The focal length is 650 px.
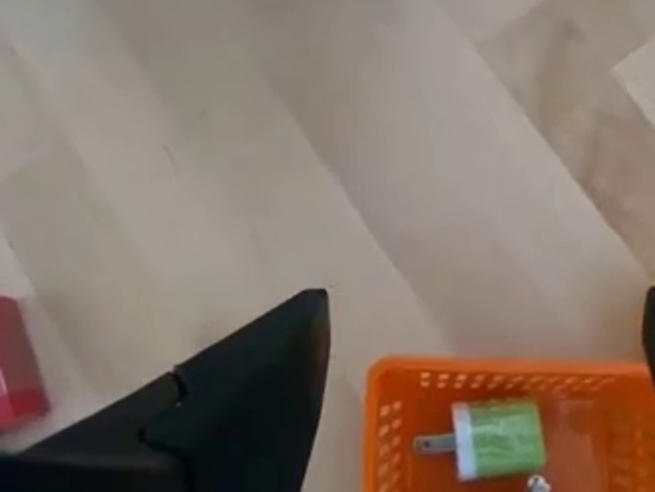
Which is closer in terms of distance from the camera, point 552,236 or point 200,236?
point 552,236

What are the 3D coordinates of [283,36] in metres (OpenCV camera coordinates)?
(-0.021, -0.104, 0.325)

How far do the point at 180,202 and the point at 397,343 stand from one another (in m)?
0.122

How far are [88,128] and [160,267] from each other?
0.079m

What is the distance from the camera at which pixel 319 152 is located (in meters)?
0.312

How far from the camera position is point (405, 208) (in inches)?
11.87

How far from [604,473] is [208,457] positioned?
250 mm

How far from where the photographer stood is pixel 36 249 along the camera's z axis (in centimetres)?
32.5

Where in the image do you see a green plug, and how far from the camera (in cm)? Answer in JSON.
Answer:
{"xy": [494, 439], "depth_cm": 24.7}

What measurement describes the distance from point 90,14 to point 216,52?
68 mm

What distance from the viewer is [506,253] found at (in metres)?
0.290

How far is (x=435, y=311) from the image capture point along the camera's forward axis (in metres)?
0.291

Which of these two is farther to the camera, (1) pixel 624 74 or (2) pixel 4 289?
(2) pixel 4 289

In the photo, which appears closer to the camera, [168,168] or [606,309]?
[606,309]

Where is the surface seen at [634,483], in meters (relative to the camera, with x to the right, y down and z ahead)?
(0.120, 0.093, 0.242)

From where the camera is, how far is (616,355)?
10.84 inches

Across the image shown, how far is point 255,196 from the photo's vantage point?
1.028 feet

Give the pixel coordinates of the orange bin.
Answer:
[494, 389]

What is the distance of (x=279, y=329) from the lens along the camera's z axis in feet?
0.297
